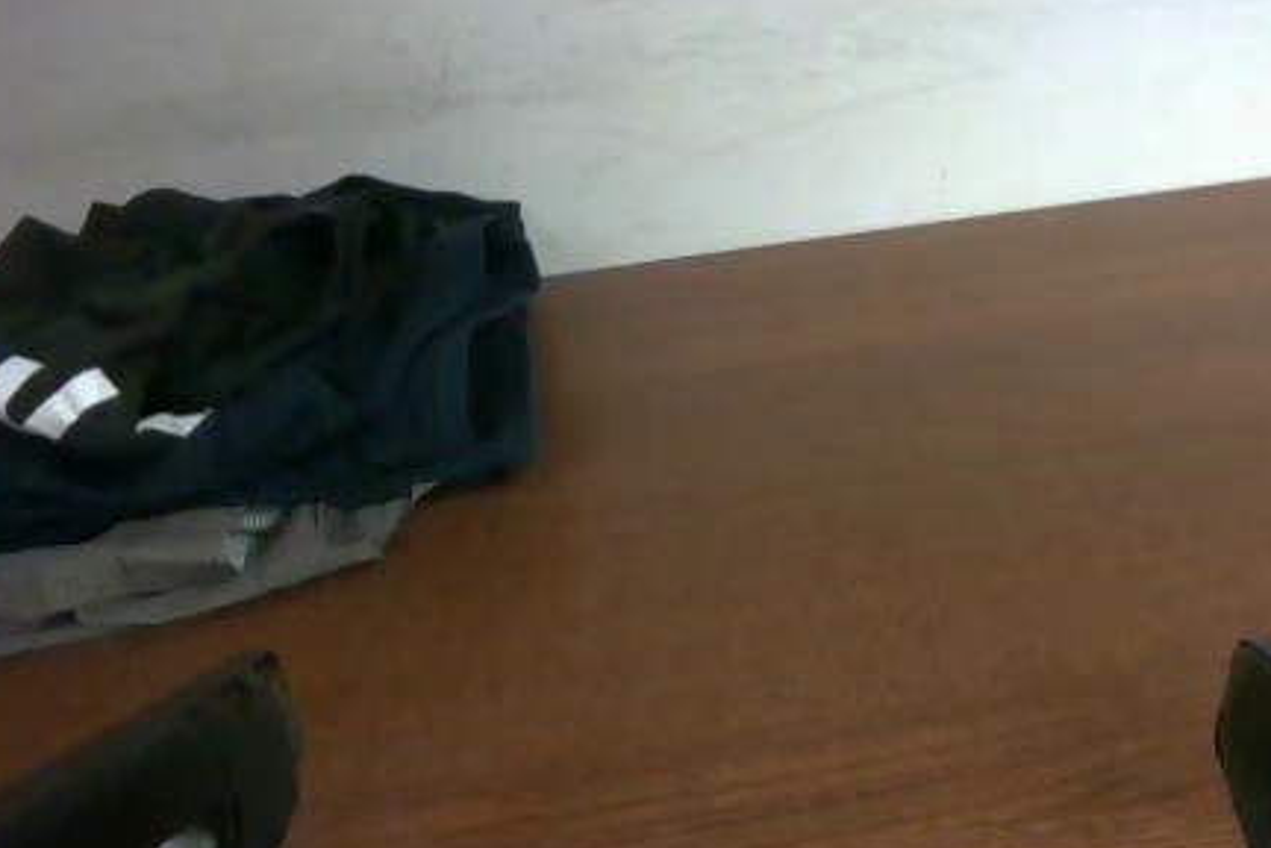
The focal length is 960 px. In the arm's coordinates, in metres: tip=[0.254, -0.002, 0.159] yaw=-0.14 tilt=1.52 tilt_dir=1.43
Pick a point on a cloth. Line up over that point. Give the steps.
Cloth: at (286, 340)
Going straight down, the gripper lands: below the image
Error right in the image ≈ -0.208 m
Error up in the image ≈ 0.281 m
Image right, in the arm's axes = (cos(yaw), sin(yaw)) = (cos(-0.14), sin(-0.14)) = (0.990, -0.140)
Image up, in the arm's axes = (-sin(yaw), cos(yaw)) = (0.140, 0.990)
Move = error right × image right + error up × image up = -0.208 × (0.990, -0.140) + 0.281 × (0.140, 0.990) = (-0.167, 0.307) m
New position = tip + move = (0.254, -0.002) + (-0.167, 0.307) = (0.087, 0.305) m
Length of the move = √((-0.167)² + 0.307²) = 0.349 m
Lined up before moving (within 0.02 m)? 0.349 ≥ 0.02, so no
